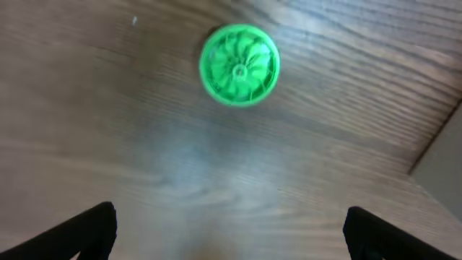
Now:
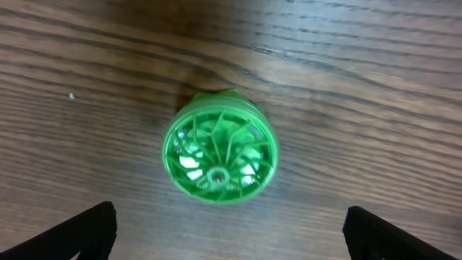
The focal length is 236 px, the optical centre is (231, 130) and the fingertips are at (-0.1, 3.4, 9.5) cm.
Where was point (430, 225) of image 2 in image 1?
[385, 154]
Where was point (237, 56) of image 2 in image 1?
[257, 1]
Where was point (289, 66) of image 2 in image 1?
[292, 12]
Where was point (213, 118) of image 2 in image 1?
[238, 35]
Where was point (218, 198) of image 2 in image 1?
[233, 98]
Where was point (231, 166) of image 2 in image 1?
[248, 68]
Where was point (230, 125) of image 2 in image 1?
[249, 41]
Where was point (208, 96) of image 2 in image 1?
[235, 25]
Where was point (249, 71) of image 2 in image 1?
[264, 13]
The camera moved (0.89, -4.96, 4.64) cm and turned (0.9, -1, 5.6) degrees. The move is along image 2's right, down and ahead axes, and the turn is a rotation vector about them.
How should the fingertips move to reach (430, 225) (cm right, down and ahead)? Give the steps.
Same point in image 1: (385, 154)
Lens distortion: small
With the camera's turn undone = (385, 154) rotated by (-0.9, 1, -5.6) degrees = (393, 142)
Parallax in y = 142 − 225 = -83 px
Pixels from centre = 142 − 130 = 12 px
Depth = (focal length × move down − pixels from centre × move ahead) ÷ parallax = (236 × (-4.96) − 12 × 4.64) ÷ (-83) = (-1170.56 − 55.68) ÷ (-83) = -1226.24 ÷ (-83) = 14.8 cm
Right of the camera ≈ 12.7 cm
Down from the camera ≈ 6.0 cm
Offset = (right, down, depth) − fingertips = (12.7, 6.0, 14.8) − (-0.1, 3.4, 9.5) = (12.8, 2.6, 5.3) cm
Between the fingers? no
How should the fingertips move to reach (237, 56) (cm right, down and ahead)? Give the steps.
Same point in image 1: (257, 1)
Lens distortion: small
With the camera's turn undone = (257, 1) rotated by (-0.9, 1, -5.6) degrees = (248, 3)
Parallax in y = 3 − 56 = -53 px
Pixels from centre = 3 − 130 = -127 px
Depth = (focal length × move down − pixels from centre × move ahead) ÷ parallax = (236 × (-4.96) − (-127) × 4.64) ÷ (-53) = (-1170.56 − (-589.28)) ÷ (-53) = -581.28 ÷ (-53) = 11.0 cm
Right of the camera = (x − centre x) × depth ÷ focal length = (237 − 231) × 11.0 ÷ 236 = 0.3 cm
Down from the camera = (y − centre y) × depth ÷ focal length = (56 − 130) × 11.0 ÷ 236 = -3.4 cm
Offset = (right, down, depth) − fingertips = (0.3, -3.4, 11.0) − (-0.1, 3.4, 9.5) = (0.4, -6.8, 1.5) cm
Between the fingers? no
